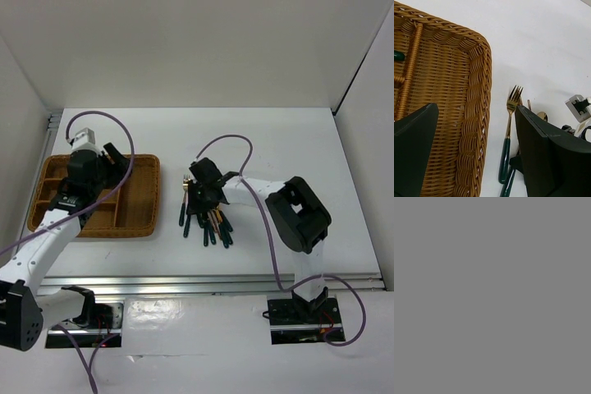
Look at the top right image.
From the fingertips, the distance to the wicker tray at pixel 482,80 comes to 6.8 inches.
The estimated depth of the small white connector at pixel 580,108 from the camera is 11.8 inches.
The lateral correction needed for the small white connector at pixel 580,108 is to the right.
